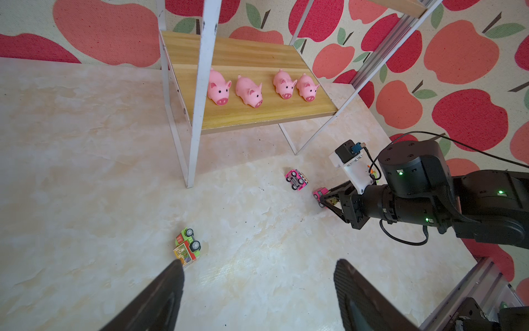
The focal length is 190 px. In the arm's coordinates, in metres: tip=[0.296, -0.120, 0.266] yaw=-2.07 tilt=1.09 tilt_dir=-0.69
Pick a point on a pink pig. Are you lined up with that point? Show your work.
Pink pig: at (247, 90)
Where the gripper would land if lowered straight down: (207, 285)
Offset right in the image ≈ 0.004 m
Offset up in the image ≈ 0.227 m
Image right, in the arm's axes = (cos(yaw), sin(yaw)) = (cos(-2.07), sin(-2.07)) = (-0.479, -0.878)
Image up, in the arm's axes = (-sin(yaw), cos(yaw)) = (0.878, -0.479)
Move = offset right · image right + offset up · image up = 0.004 · (-0.479, -0.878) + 0.227 · (0.878, -0.479) = (0.197, -0.112) m
New position = tip + move = (0.296, -0.120) + (0.197, -0.112) = (0.493, -0.232) m
Length of the move = √(0.197² + (-0.112)²) = 0.227 m
Lined up (within 0.02 m)? 0.227 ≥ 0.02, so no
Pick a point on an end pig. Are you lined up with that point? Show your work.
End pig: at (305, 85)
Where the gripper would land if lowered straight down: (207, 285)
Offset right in the image ≈ 0.113 m
Offset up in the image ≈ 0.285 m
Image right, in the arm's axes = (cos(yaw), sin(yaw)) = (cos(-2.07), sin(-2.07)) = (-0.479, -0.878)
Image up, in the arm's axes = (-sin(yaw), cos(yaw)) = (0.878, -0.479)
Move = offset right · image right + offset up · image up = 0.113 · (-0.479, -0.878) + 0.285 · (0.878, -0.479) = (0.196, -0.236) m
New position = tip + move = (0.296, -0.120) + (0.196, -0.236) = (0.492, -0.356) m
Length of the move = √(0.196² + (-0.236)²) = 0.307 m
Lined up (within 0.02 m)? 0.307 ≥ 0.02, so no
